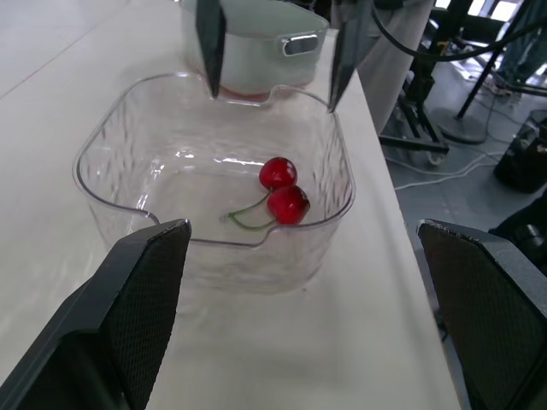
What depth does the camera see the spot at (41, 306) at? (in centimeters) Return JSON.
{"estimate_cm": 18.5}
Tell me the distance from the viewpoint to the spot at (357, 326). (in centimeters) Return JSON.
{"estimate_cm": 20.4}
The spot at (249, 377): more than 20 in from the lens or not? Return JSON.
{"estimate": false}
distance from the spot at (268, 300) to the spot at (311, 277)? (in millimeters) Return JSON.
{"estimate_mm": 35}
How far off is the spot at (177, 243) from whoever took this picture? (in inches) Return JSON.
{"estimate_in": 3.5}
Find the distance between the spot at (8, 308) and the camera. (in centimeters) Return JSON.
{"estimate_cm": 18.1}
